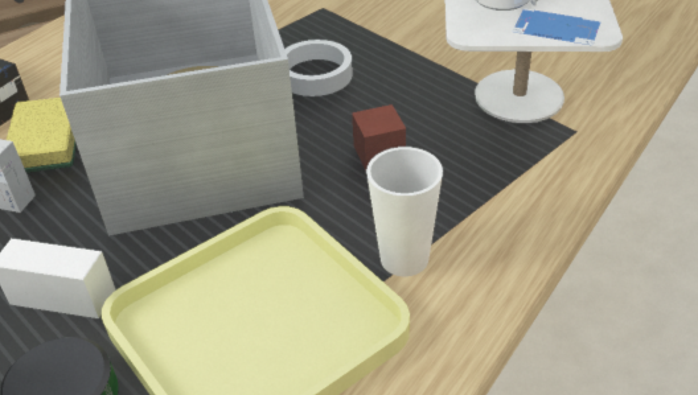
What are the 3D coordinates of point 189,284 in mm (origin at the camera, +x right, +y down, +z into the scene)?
(-149, 82, 741)

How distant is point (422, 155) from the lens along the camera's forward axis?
702mm

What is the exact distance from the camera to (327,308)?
71.1 cm

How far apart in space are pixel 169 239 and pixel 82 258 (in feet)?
0.35

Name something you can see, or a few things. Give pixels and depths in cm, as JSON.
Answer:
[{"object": "tray", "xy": [254, 332], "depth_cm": 69.5}, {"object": "sponge", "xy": [42, 135], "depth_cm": 88.9}, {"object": "cube", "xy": [377, 132], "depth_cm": 83.1}]

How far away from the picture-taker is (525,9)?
0.87 m

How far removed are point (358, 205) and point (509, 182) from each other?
0.536 feet

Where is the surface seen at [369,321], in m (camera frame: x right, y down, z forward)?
(0.018, 0.110, 0.697)

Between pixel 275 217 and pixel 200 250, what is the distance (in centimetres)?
8.3

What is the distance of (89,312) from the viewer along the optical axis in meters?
0.72

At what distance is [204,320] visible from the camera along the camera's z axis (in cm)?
70.8

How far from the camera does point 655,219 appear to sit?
71.90 inches

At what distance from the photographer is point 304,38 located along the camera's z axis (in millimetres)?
1073

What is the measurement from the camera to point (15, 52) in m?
1.08
